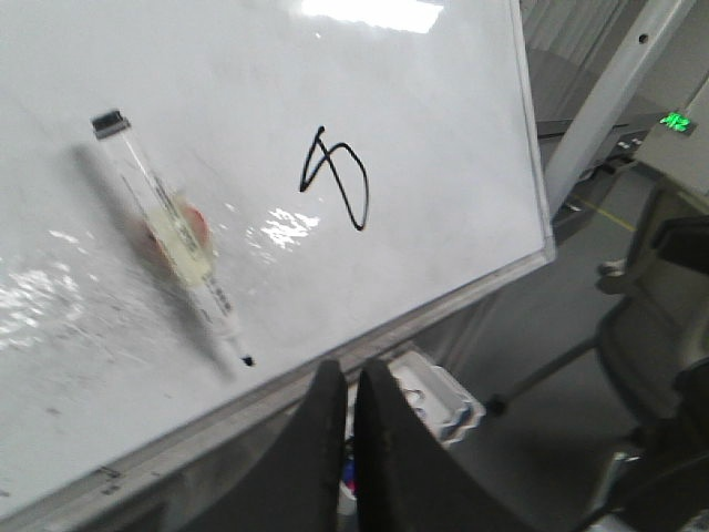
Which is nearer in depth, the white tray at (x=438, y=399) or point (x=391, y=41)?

Point (x=391, y=41).

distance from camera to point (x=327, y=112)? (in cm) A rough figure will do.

Around 37 cm.

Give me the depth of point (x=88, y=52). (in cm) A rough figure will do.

Around 25 cm.

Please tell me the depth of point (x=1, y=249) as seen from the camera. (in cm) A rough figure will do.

Around 22 cm.

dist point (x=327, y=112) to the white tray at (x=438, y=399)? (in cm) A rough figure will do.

Around 38 cm.

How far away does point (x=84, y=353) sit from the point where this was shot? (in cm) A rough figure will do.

Around 24 cm.

